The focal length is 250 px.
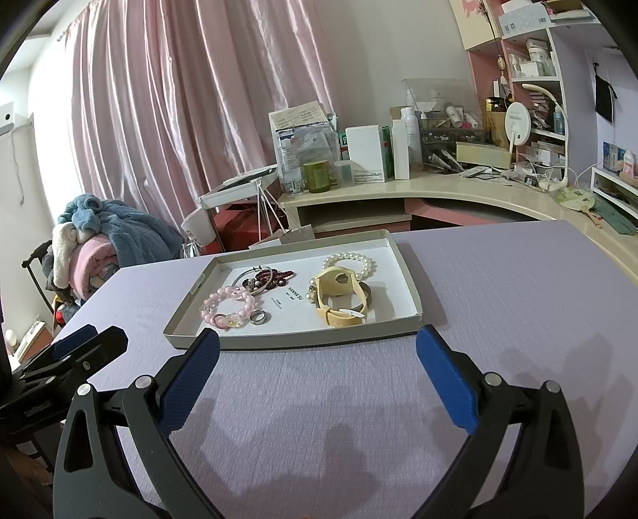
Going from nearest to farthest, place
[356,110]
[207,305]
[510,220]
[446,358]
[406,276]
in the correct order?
[446,358] < [406,276] < [207,305] < [510,220] < [356,110]

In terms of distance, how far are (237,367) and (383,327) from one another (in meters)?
0.156

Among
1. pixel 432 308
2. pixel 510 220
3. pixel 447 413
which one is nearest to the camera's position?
pixel 447 413

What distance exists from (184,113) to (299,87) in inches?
20.96

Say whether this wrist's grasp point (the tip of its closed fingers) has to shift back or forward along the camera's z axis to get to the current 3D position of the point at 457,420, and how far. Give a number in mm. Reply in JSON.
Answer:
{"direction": "back", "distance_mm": 68}

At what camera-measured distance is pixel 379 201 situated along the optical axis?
2.677 ft

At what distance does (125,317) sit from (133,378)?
18.1 centimetres

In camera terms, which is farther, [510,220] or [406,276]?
[510,220]

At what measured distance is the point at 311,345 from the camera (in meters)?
0.243

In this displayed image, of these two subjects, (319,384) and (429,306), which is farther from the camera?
(429,306)

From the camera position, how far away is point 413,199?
27.19 inches

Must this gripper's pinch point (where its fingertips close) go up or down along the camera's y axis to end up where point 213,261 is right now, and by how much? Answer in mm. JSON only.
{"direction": "up", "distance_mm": 34}

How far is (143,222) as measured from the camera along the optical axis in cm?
102.2

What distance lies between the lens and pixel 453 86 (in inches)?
30.45

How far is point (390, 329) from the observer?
0.219 meters

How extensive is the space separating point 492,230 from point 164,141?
50.88 inches

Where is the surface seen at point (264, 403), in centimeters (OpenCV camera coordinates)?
(-4.9, 13.0, 19.1)

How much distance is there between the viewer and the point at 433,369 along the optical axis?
8.8cm

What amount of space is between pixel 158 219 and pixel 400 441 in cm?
136.5

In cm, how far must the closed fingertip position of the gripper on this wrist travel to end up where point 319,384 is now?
10.4

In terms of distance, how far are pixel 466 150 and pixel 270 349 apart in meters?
0.900

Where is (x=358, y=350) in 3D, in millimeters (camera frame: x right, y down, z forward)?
(39, 88, 226)

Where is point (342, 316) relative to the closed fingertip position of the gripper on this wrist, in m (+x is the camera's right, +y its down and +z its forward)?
(0.022, 0.018, 0.104)

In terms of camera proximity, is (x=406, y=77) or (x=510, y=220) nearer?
(x=510, y=220)

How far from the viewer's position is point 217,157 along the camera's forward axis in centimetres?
100.7

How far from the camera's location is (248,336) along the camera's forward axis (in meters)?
0.233

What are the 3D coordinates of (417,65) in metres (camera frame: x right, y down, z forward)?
(0.438, -0.860, 0.771)
